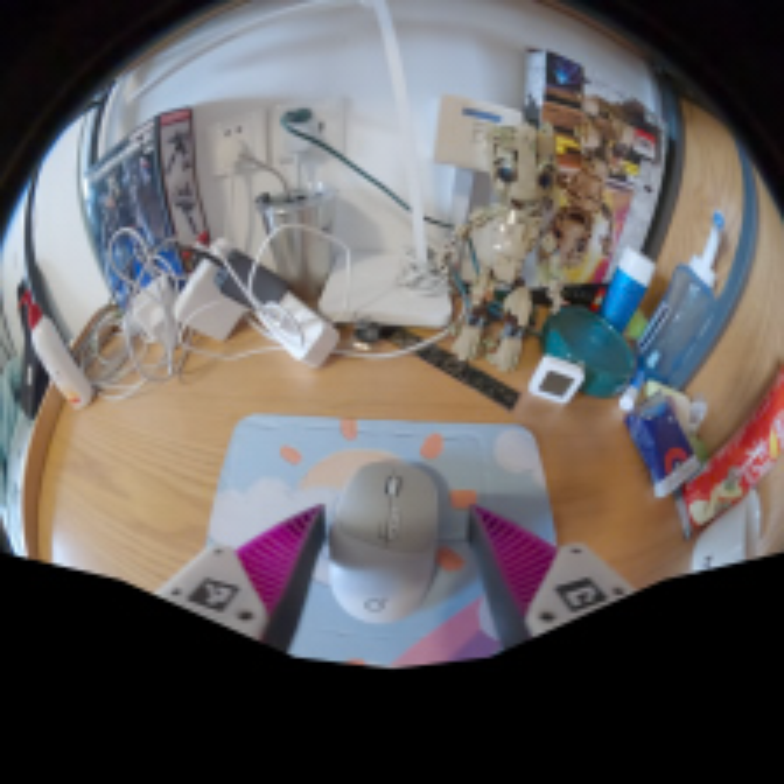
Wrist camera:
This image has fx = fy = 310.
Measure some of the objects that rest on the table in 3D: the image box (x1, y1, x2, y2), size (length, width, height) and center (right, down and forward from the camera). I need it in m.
- white power strip: [280, 294, 340, 368]; [0.073, 0.041, 0.050]; [-0.090, -0.051, 0.289] m

